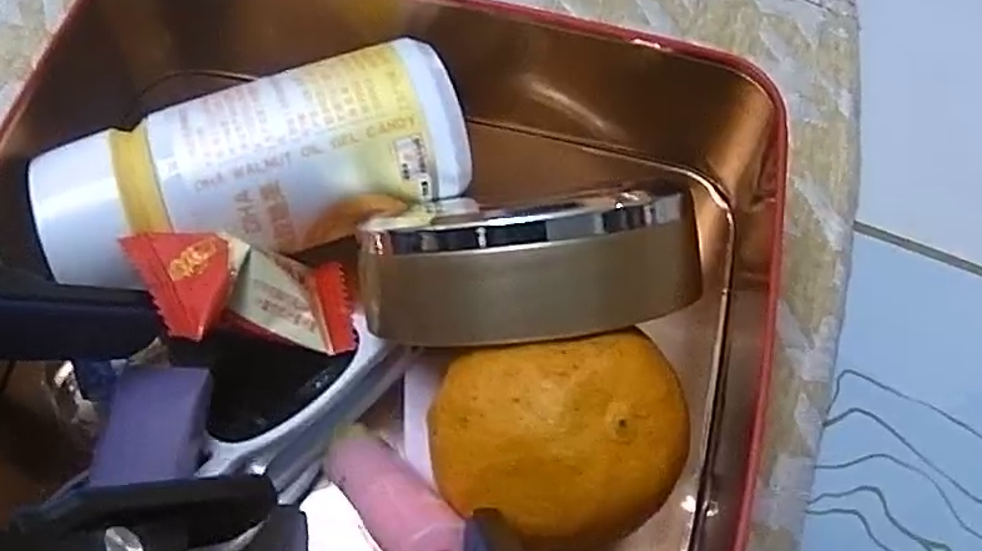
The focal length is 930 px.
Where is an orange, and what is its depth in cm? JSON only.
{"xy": [564, 439], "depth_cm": 16.1}
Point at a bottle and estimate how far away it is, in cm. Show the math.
Location: (258, 162)
Edges: (37, 234), (460, 112)
Span in pixels = √((460 - 37)² + (234 - 112)²) = 440 px
Actual span ≈ 10.3 cm
Distance = focal length × actual span / span in pixels = 930 × 10.3 / 440 = 21.8 cm
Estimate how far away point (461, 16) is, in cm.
21.8
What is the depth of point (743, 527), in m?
0.16
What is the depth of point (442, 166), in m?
0.22
